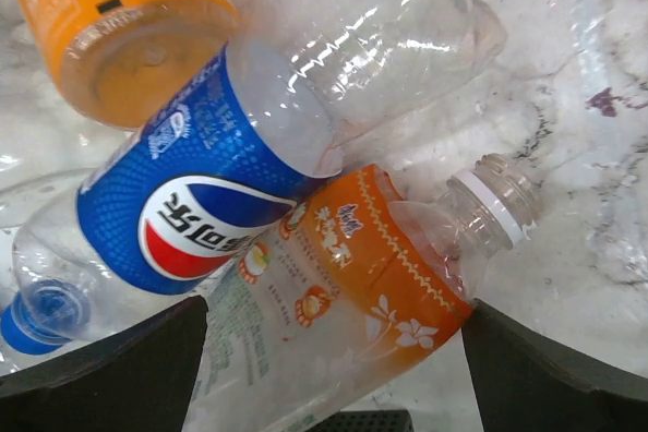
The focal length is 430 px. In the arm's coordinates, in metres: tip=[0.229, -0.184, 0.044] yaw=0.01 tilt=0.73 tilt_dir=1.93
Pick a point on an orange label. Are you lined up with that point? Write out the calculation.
Orange label: pixel (59, 13)
Where the gripper would land if it went straight down: (333, 308)
Error right in the image ≈ -0.067 m
Error up in the image ≈ 0.091 m
Image right, in the arm's axes = (cos(yaw), sin(yaw)) = (cos(0.01), sin(0.01)) = (1.000, 0.010)
Image up, in the arm's axes = (-sin(yaw), cos(yaw)) = (-0.010, 1.000)
Move = error right × image right + error up × image up = -0.067 × (1.000, 0.010) + 0.091 × (-0.010, 1.000) = (-0.068, 0.090) m
Goal = tip + move = (0.229, -0.184) + (-0.068, 0.090) = (0.161, -0.094) m
Distance to move = √((-0.068)² + 0.090²) = 0.113 m
Lined up (within 0.02 m)? 0.113 ≥ 0.02, so no
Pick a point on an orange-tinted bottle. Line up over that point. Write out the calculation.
Orange-tinted bottle: pixel (120, 47)
Where the gripper would land if it went straight down: (333, 308)
Error right in the image ≈ -0.049 m
Error up in the image ≈ 0.080 m
Image right, in the arm's axes = (cos(yaw), sin(yaw)) = (cos(0.01), sin(0.01)) = (1.000, 0.010)
Image up, in the arm's axes = (-sin(yaw), cos(yaw)) = (-0.010, 1.000)
Move = error right × image right + error up × image up = -0.049 × (1.000, 0.010) + 0.080 × (-0.010, 1.000) = (-0.050, 0.080) m
Goal = tip + move = (0.229, -0.184) + (-0.050, 0.080) = (0.179, -0.104) m
Distance to move = √((-0.050)² + 0.080²) = 0.094 m
Lined up before the move (within 0.02 m)? 0.094 ≥ 0.02, so no
